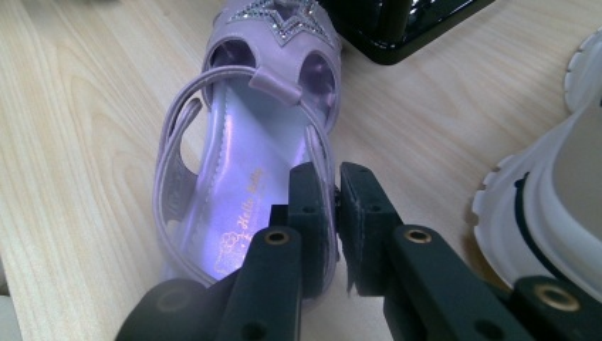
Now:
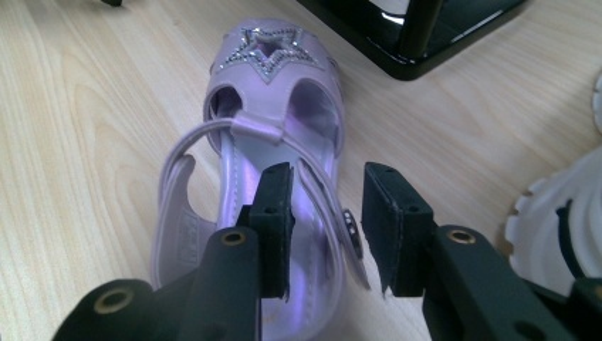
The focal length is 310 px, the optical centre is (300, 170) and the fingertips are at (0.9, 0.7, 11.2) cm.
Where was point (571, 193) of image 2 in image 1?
[528, 168]
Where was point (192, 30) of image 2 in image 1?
[181, 20]
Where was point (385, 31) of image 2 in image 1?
[366, 17]
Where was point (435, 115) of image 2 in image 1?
[413, 98]
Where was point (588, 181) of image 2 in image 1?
[543, 155]
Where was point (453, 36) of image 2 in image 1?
[433, 19]
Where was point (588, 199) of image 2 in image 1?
[541, 171]
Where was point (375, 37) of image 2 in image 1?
[357, 23]
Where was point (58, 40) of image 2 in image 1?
[53, 33]
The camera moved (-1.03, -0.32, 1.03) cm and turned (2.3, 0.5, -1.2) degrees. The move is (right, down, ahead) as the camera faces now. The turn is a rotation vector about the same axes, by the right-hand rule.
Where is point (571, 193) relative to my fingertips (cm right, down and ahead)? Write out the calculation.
Same point in image 1: (528, 168)
Lens distortion: small
With the camera's turn undone = (528, 168) rotated by (-2.3, -0.5, 1.2) degrees = (524, 185)
Disparity in x = 524 - 571 = -47 px
Pixels from centre = 524 - 300 = 224 px
Depth = (focal length * move right - pixels from centre * move ahead) / disparity = (310 * (-1.03) - 224 * 1.03) / (-47) = (-319.3 - 230.72) / (-47) = -550.02 / (-47) = 11.7 cm
Right of the camera ≈ 10.4 cm
Down from the camera ≈ 0.9 cm
Offset = (right, down, depth) - fingertips = (10.4, 0.9, 11.7) - (0.9, 0.7, 11.2) = (9.5, 0.2, 0.5) cm
Between the fingers? no
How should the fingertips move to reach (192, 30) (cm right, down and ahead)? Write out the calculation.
Same point in image 1: (181, 20)
Lens distortion: small
With the camera's turn undone = (181, 20) rotated by (-2.3, -0.5, 1.2) degrees = (183, 32)
Disparity in x = 183 - 192 = -9 px, too small to triangulate
Depth by eye ≈ 22.6 cm
Right of the camera ≈ -8.0 cm
Down from the camera ≈ -10.3 cm
Offset = (right, down, depth) - fingertips = (-8.0, -10.3, 22.6) - (0.9, 0.7, 11.2) = (-8.9, -11.0, 11.4) cm
Between the fingers? no
